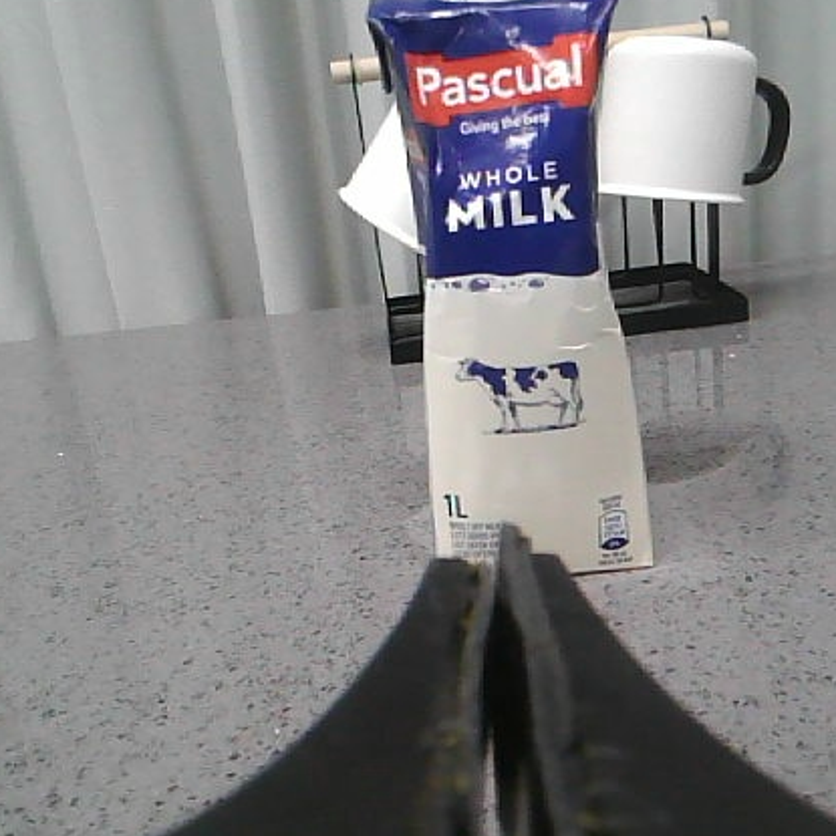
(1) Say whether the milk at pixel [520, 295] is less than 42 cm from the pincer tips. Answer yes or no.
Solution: Yes
